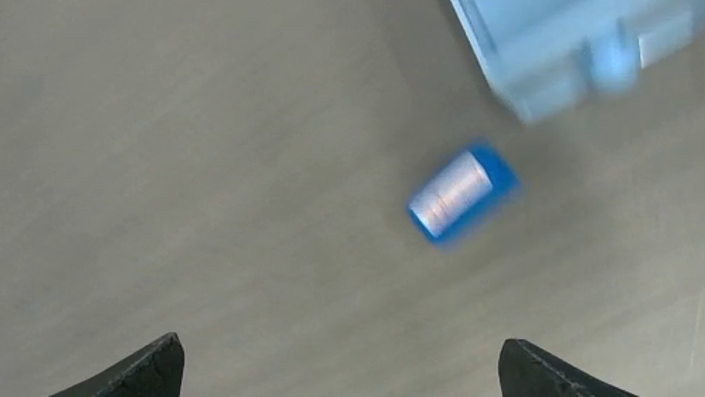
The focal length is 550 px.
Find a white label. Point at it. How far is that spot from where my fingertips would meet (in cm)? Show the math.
Where the fingertips would meet: pixel (347, 348), depth ~ 14.9 cm
White label: pixel (463, 182), depth ~ 19.5 cm
Ahead = object depth - fingertip depth = 19.5 - 14.9 = 4.6 cm
Right of the fingertips ~ 4.0 cm
Down from the fingertips ~ -5.3 cm
Distance = sqrt(ahead**2 + right**2 + down**2) = sqrt(4.6**2 + 4.0**2 + (-5.3)**2) = 8.1 cm
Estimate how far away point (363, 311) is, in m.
0.269
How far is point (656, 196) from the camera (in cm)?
21.9
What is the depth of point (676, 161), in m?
0.216
